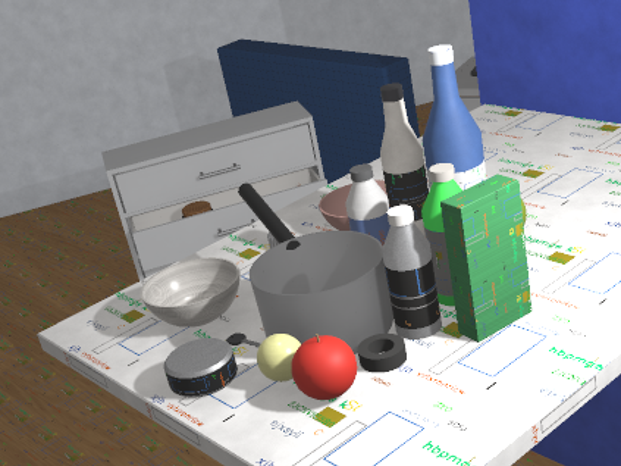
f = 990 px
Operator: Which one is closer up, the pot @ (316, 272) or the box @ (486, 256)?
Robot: the box
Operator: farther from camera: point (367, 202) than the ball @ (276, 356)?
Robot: yep
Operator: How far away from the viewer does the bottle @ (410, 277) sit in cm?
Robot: approx. 116 cm
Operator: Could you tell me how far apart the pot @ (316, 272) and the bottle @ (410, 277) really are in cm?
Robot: approx. 20 cm
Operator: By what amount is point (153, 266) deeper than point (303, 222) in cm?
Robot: approx. 104 cm
